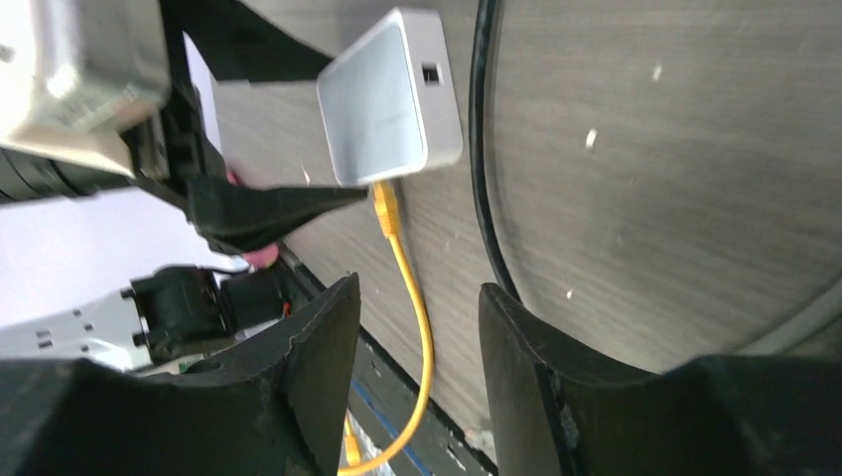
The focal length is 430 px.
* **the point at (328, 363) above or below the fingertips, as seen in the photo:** below
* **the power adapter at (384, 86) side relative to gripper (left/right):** left
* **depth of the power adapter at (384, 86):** 204 mm
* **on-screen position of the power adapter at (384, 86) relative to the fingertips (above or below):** above
